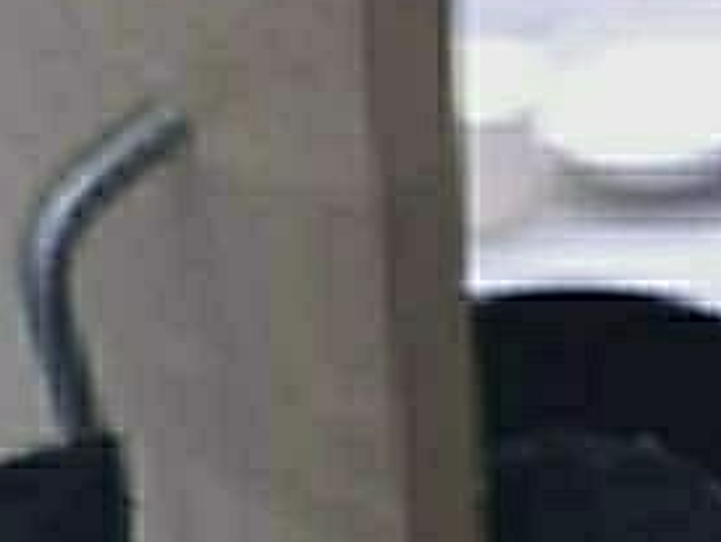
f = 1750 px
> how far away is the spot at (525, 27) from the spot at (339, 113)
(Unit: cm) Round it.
Around 85 centimetres.
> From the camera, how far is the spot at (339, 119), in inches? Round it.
Around 9 inches.
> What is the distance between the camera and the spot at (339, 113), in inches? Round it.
Around 9 inches.
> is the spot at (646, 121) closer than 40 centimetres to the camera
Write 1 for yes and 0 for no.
0
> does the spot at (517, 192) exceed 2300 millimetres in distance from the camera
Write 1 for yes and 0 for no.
0
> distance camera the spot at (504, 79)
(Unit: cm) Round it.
Around 96 centimetres.
